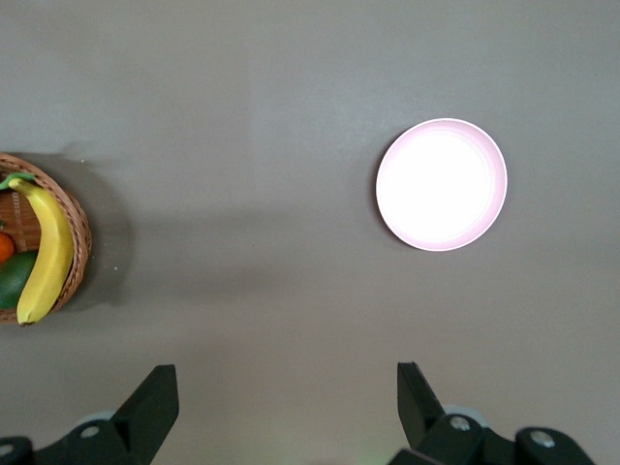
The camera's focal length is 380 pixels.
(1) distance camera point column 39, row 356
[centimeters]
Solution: 61.6 cm
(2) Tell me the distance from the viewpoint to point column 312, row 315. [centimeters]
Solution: 61.4 cm
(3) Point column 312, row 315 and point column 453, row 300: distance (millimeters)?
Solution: 233 mm
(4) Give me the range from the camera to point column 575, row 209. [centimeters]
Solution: 59.1 cm
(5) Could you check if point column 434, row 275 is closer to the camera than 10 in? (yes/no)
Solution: no
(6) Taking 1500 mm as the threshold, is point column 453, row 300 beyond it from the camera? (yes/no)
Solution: no
